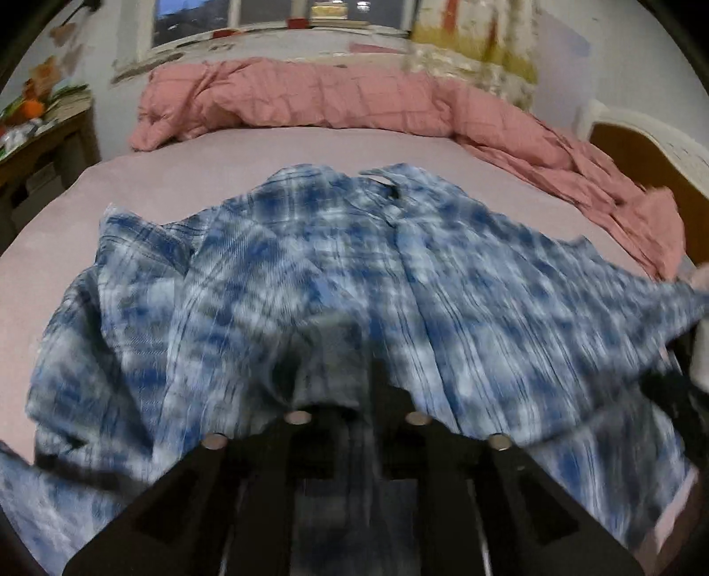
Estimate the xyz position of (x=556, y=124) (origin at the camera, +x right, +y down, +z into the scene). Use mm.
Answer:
(1029, -869, 879)

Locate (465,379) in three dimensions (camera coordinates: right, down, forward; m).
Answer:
(0.069, 0.052, 0.154)

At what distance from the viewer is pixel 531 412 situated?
13.2cm

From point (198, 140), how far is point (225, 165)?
0.28m

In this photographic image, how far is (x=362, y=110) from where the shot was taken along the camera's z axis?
0.59 meters

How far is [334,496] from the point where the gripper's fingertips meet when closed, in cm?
6.3

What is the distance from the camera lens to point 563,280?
251 millimetres

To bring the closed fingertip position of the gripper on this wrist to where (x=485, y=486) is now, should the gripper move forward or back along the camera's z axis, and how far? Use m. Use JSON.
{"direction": "back", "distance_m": 0.073}

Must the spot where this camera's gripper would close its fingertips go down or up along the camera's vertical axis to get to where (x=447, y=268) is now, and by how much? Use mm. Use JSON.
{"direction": "up", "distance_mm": 59}

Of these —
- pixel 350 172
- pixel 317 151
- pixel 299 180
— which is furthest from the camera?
pixel 317 151

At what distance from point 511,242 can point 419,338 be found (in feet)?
0.66

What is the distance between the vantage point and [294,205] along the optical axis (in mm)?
257

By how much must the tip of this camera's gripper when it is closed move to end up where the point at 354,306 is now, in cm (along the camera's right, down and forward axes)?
(0.1, -2.8, 5.3)

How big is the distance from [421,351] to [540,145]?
2.329ft

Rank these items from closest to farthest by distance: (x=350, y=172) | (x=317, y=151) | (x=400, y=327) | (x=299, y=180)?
(x=400, y=327)
(x=299, y=180)
(x=350, y=172)
(x=317, y=151)

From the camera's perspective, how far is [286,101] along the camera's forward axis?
54.6cm

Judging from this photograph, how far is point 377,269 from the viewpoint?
0.22 metres

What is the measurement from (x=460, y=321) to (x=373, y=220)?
12.9cm

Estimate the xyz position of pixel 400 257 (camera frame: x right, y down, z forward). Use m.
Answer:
(0.041, -0.034, 0.236)

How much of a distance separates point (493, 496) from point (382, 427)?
0.138 ft

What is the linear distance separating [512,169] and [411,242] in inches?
21.06

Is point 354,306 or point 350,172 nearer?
point 354,306

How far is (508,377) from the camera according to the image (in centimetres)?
15.2

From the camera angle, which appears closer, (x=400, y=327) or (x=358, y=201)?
(x=400, y=327)

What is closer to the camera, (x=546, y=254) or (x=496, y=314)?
(x=496, y=314)

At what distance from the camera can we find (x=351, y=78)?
551mm

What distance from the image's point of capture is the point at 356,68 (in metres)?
0.56
